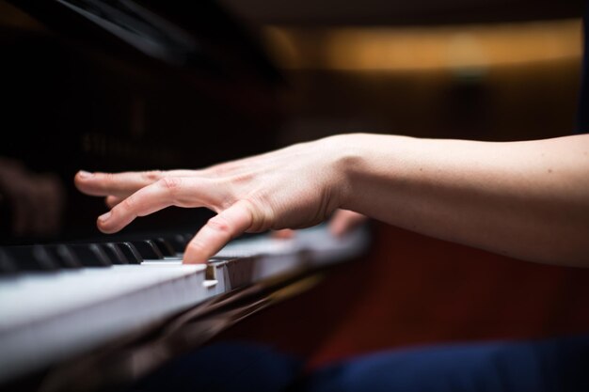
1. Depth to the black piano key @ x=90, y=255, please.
Roughly 0.611 m from the viewpoint.
